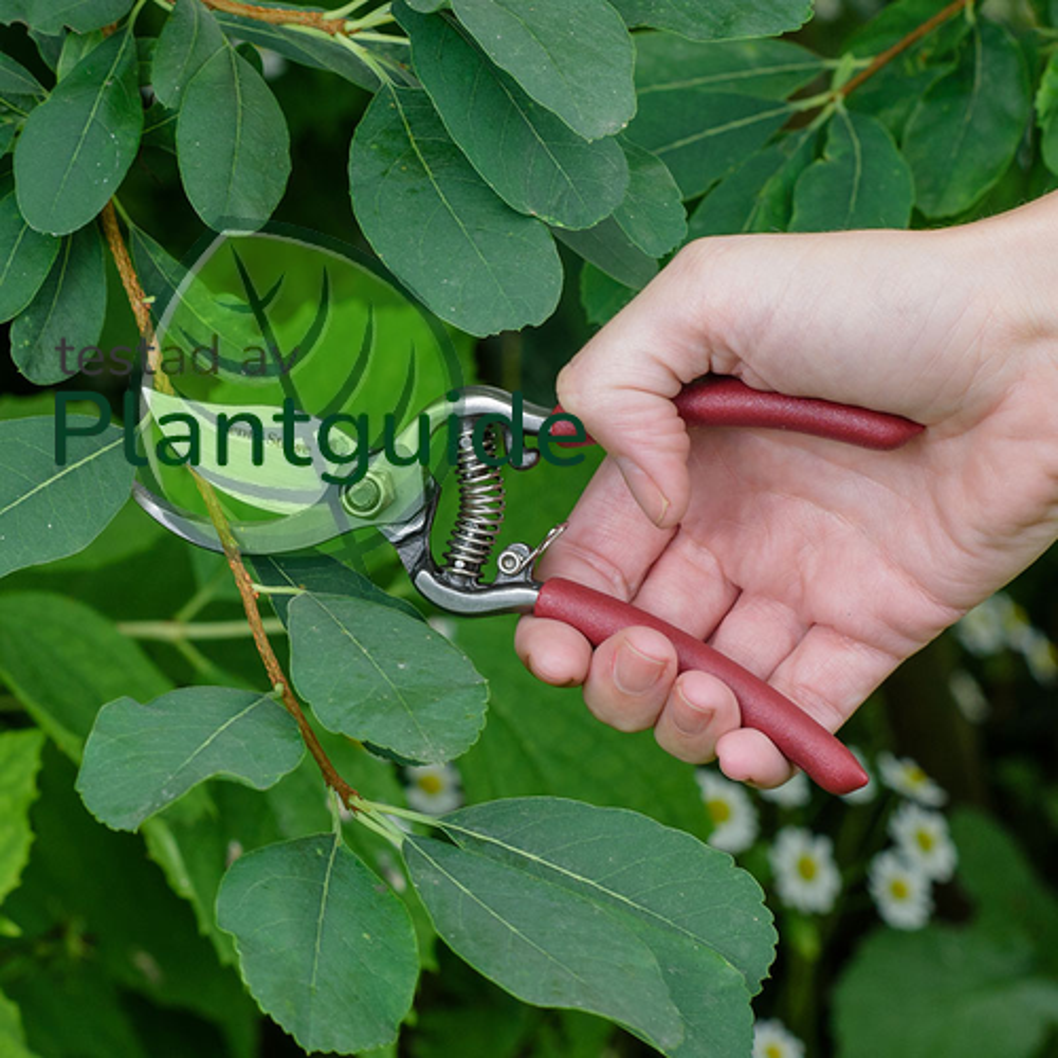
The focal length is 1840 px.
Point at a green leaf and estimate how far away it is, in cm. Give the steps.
Pixel: (447, 223)
Endpoints: (362, 119), (530, 322)
Apparent size = √((530 − 362)² + (322 − 119)²) = 264 px
Actual size ≈ 6.2 cm
Depth = focal length × actual size / apparent size = 1840 × 6.2 / 264 = 43.2 cm
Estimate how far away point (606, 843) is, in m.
0.424
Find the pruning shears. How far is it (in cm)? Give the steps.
Pixel: (517, 561)
Endpoints: (136, 485), (898, 447)
Apparent size = √((898 − 136)² + (485 − 447)²) = 763 px
Actual size ≈ 20.8 cm
Depth = focal length × actual size / apparent size = 1840 × 20.8 / 763 = 50.2 cm
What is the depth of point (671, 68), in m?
0.552
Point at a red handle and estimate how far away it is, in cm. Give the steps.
Pixel: (779, 413)
Endpoints: (555, 409), (919, 426)
Apparent size = √((919 − 555)² + (426 − 409)²) = 364 px
Actual size ≈ 10.1 cm
Depth = focal length × actual size / apparent size = 1840 × 10.1 / 364 = 51.1 cm
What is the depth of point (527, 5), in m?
0.414
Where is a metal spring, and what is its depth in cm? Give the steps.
Pixel: (475, 508)
Endpoints: (468, 582), (489, 430)
Apparent size = √((489 − 468)² + (582 − 430)²) = 153 px
Actual size ≈ 4.2 cm
Depth = focal length × actual size / apparent size = 1840 × 4.2 / 153 = 50.5 cm
